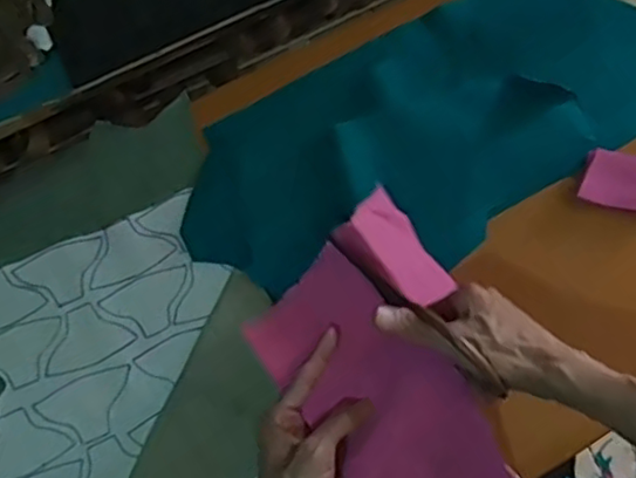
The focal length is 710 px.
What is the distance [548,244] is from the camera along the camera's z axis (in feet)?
2.199

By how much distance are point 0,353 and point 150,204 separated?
0.196m

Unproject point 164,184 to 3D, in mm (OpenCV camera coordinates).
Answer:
(-156, -57, 733)

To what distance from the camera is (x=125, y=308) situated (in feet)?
2.326

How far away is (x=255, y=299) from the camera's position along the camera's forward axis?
68.3 cm

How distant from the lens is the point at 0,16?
0.845 m

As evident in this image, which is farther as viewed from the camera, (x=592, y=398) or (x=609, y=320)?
(x=609, y=320)

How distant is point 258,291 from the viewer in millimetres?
686

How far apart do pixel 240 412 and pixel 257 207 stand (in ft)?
0.628

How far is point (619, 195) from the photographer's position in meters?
0.660

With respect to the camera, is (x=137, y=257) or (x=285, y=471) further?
(x=137, y=257)

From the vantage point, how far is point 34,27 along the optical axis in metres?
0.859

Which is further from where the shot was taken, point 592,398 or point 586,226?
point 586,226

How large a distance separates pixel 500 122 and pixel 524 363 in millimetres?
287

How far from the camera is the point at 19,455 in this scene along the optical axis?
686 millimetres

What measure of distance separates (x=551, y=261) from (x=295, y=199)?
10.04 inches

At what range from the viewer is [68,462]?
68.1cm

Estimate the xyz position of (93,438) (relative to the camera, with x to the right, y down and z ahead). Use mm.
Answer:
(-205, 182, 685)

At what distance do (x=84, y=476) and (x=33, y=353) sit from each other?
12.6 centimetres

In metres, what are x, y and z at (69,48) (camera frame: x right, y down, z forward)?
(-0.302, -0.234, 0.872)

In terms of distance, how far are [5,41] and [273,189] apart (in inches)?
15.95
